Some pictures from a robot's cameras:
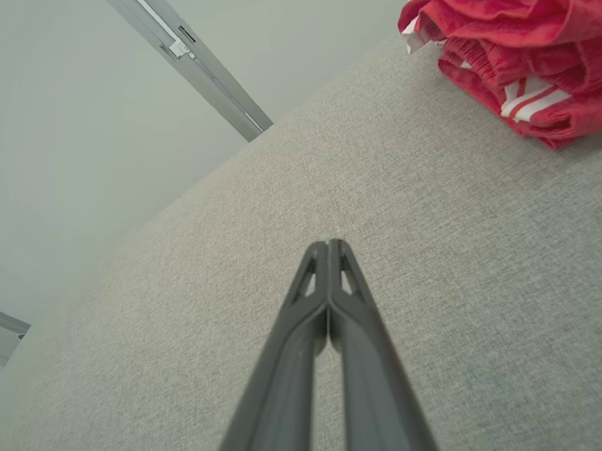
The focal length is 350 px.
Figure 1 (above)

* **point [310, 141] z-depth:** 33.1cm.
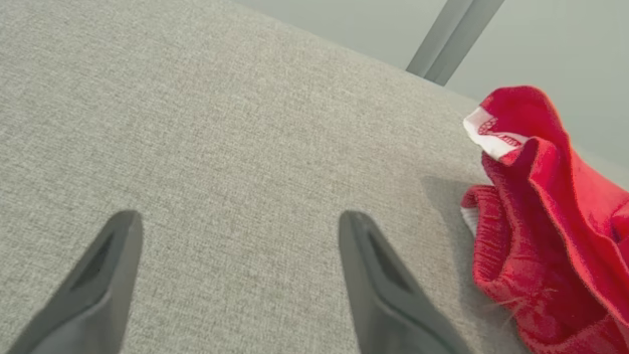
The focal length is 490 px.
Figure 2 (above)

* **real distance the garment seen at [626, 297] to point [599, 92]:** 70.5cm.
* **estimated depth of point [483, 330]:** 22.4cm.
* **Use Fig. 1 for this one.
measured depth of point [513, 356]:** 13.6cm.
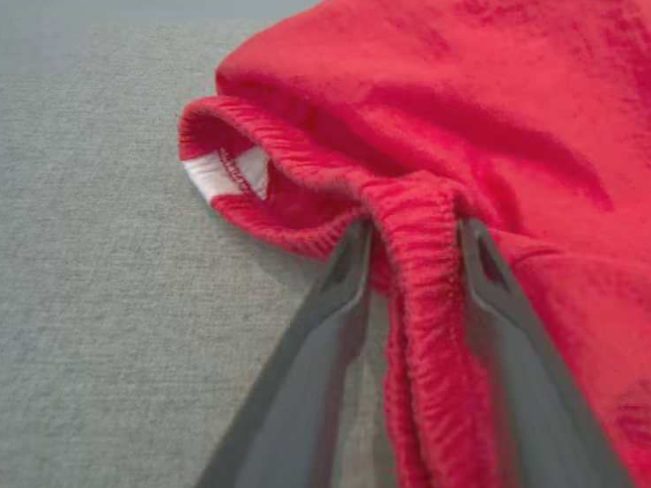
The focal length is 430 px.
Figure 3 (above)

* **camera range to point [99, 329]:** 13.9cm.
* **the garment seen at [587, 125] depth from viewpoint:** 10.4cm.
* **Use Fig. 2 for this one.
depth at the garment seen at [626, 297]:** 18.4cm.
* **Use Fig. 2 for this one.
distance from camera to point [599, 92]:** 79.7cm.
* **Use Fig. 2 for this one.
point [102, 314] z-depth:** 7.4cm.
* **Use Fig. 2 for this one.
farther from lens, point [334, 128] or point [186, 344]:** Point [334, 128].
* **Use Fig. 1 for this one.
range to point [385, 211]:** 21.7cm.
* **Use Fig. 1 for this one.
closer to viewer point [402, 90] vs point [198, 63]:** Point [402, 90].
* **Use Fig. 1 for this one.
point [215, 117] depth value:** 76.6cm.
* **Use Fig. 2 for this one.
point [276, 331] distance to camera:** 18.0cm.
